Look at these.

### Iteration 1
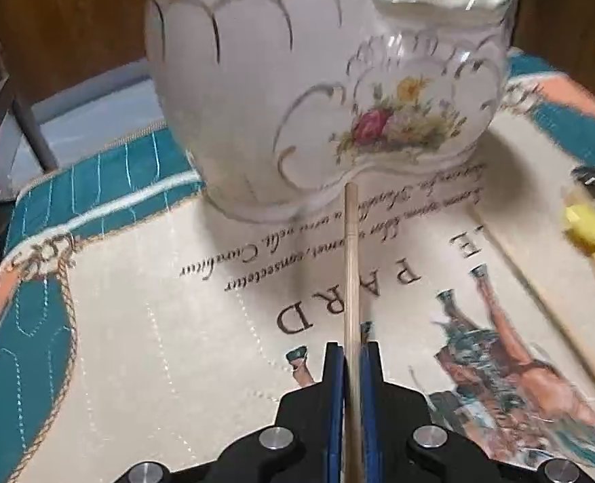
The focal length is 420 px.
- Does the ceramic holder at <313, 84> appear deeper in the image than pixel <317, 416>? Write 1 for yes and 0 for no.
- 1
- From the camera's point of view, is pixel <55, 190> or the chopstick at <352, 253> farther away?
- Pixel <55, 190> is farther.

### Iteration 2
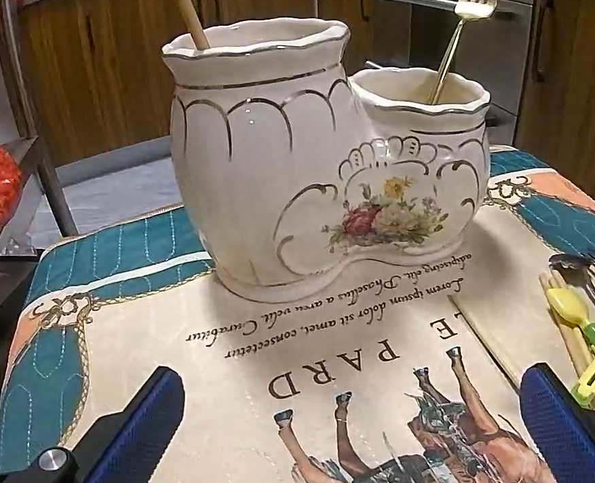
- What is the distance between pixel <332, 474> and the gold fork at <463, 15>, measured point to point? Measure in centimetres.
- About 26.7 cm apart.

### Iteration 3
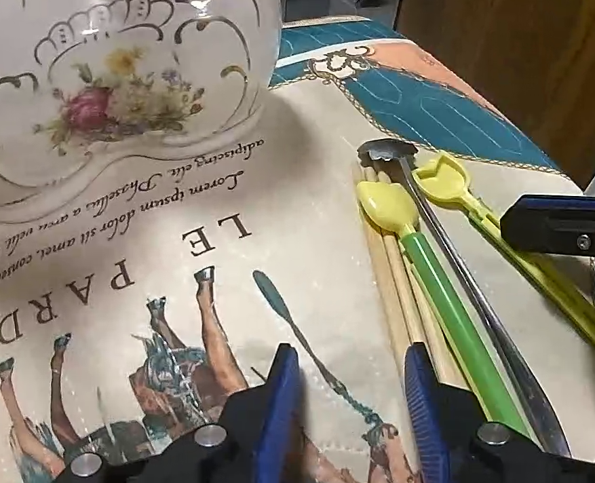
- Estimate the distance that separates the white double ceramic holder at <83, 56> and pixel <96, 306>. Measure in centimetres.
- Straight line: 8.9 cm.
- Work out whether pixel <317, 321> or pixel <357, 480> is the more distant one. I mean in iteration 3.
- The farther one is pixel <317, 321>.

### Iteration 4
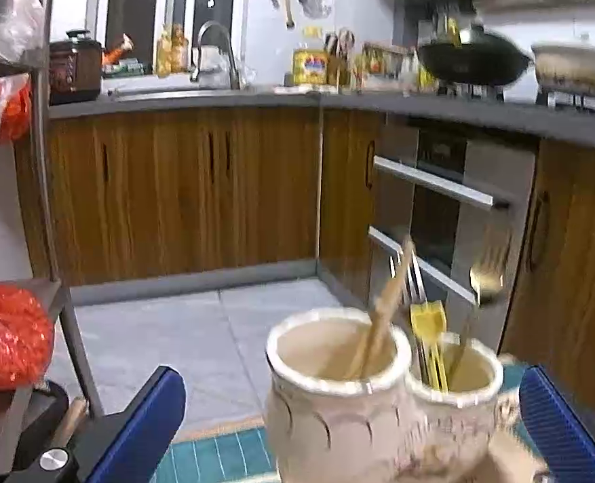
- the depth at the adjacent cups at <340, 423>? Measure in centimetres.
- Maybe 20.9 cm.
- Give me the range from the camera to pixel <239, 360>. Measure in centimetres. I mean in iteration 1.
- 15.5 cm.
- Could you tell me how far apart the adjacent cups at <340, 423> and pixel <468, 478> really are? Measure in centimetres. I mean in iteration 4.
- They're about 15.8 cm apart.
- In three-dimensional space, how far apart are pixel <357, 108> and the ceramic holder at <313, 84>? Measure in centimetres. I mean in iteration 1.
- Roughly 2.7 cm.
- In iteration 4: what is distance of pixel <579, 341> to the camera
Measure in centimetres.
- Around 57.3 cm.
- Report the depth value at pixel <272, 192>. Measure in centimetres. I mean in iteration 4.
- Maybe 163.3 cm.
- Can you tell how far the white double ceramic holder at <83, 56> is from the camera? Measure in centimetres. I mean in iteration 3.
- It's roughly 12.6 cm from the lens.
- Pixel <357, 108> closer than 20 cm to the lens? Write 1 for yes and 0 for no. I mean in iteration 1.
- 1
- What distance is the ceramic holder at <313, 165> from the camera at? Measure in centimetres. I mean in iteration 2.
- 17.1 cm, roughly.
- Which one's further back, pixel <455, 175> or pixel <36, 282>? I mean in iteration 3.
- It would be pixel <455, 175>.
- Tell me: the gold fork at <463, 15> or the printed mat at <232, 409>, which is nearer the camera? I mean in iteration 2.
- The printed mat is closest.
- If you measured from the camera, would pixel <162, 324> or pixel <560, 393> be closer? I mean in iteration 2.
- Pixel <560, 393> is closer to the camera.
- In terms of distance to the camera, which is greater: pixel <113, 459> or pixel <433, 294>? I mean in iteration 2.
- Looks like pixel <433, 294>.
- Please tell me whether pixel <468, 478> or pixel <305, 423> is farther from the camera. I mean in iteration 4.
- Pixel <468, 478>.
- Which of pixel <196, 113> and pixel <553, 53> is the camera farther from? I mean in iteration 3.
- It would be pixel <553, 53>.
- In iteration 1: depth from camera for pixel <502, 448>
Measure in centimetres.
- Roughly 11.8 cm.
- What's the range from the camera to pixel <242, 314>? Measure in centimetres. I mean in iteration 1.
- Somewhere near 16.8 cm.
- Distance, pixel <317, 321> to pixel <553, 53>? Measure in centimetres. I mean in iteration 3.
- That's roughly 46.1 cm.
